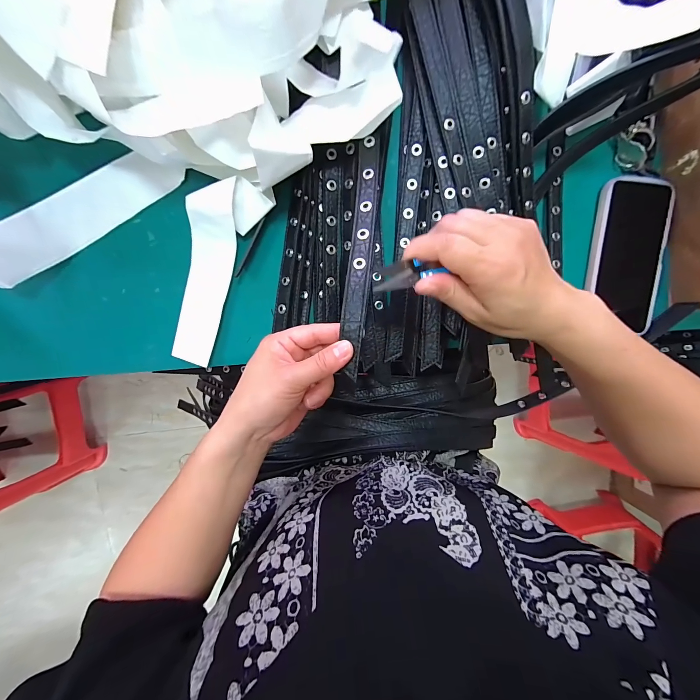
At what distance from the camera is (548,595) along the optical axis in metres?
0.18

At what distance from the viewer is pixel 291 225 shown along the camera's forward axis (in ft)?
1.01

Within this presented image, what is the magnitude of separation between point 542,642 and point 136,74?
1.504 feet

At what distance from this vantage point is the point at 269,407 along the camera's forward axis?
22.7cm

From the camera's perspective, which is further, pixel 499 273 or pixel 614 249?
pixel 614 249

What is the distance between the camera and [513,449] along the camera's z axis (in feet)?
3.87

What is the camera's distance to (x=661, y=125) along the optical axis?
1.116 feet

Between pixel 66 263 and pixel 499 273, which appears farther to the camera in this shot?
pixel 66 263

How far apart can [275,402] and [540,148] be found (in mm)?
387

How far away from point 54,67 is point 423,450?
47.9 cm

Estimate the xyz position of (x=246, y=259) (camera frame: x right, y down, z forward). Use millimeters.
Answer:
(-107, -93, 312)

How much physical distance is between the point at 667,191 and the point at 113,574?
66.5cm

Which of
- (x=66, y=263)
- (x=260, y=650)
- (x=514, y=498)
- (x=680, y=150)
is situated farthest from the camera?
(x=680, y=150)

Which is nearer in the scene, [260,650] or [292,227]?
[260,650]

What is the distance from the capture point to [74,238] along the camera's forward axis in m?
0.29

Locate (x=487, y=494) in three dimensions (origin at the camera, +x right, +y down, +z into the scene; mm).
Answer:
(116, 123, 258)

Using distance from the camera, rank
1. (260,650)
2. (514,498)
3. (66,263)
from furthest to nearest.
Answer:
(66,263), (514,498), (260,650)

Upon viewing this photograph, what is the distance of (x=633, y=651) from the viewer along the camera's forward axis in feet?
0.51

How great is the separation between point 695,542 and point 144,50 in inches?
20.91

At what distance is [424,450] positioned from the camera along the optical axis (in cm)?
39.5

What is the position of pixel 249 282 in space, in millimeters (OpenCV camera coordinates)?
(-105, -70, 317)

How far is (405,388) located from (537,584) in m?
0.27

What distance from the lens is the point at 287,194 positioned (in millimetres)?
306
